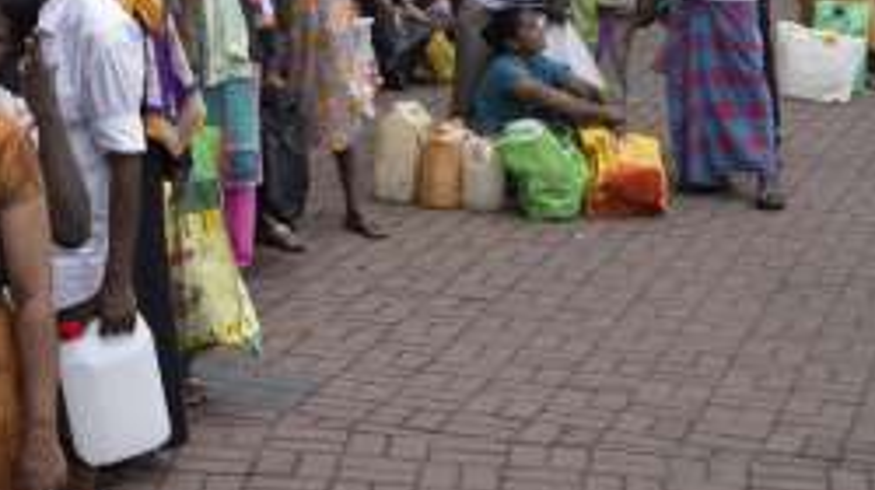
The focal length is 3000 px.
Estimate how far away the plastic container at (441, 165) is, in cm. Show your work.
Edge pixels: (444, 121), (438, 210)
Physical size ≈ 40.1 cm
Size in the image = √((444 − 438)² + (210 − 121)²) = 89 px
Depth = focal length × physical size / size in the image = 3000 × 40.1 / 89 = 1351.7 cm
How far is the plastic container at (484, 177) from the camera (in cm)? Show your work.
Edge pixels: (483, 136), (483, 211)
Physical size ≈ 33.8 cm
Size in the image = 211 − 136 = 75 px
Depth = focal length × physical size / size in the image = 3000 × 33.8 / 75 = 1352.0 cm
